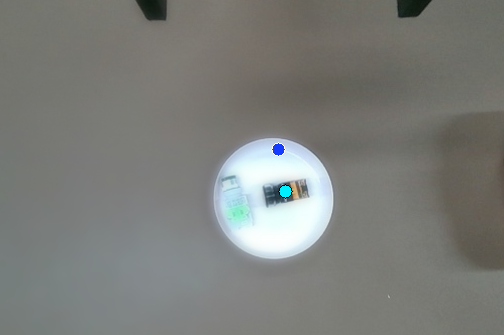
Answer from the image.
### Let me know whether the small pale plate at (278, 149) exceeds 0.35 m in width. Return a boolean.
False

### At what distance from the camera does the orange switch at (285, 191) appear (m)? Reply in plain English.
0.584 m or so.

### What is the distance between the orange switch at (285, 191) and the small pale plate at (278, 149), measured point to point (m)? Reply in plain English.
Around 0.074 m.

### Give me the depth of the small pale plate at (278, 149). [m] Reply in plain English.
Roughly 0.624 m.

